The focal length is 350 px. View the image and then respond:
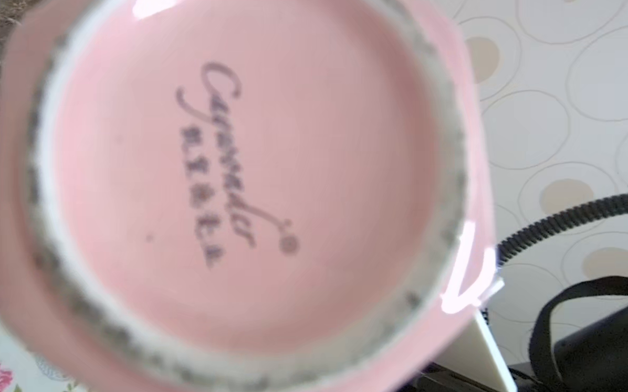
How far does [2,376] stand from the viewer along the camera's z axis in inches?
7.80

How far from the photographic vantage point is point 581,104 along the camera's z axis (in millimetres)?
529

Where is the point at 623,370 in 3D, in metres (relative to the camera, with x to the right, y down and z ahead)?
(0.149, 0.081, 0.210)

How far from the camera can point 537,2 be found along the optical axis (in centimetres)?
49.9

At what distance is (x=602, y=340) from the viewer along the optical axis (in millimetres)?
221

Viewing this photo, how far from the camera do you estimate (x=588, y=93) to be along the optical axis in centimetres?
52.2

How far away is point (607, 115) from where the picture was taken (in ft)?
1.730

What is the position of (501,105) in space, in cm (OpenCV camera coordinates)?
(24.8, -11.5, 54.9)

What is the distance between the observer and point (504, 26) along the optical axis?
1.689 ft

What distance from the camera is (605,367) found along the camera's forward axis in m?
0.216

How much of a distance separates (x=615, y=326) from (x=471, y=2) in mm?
421

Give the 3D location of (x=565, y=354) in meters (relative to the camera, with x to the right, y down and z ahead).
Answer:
(0.136, 0.083, 0.231)

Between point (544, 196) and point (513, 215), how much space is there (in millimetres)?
45

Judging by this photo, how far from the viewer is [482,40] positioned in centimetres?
52.6
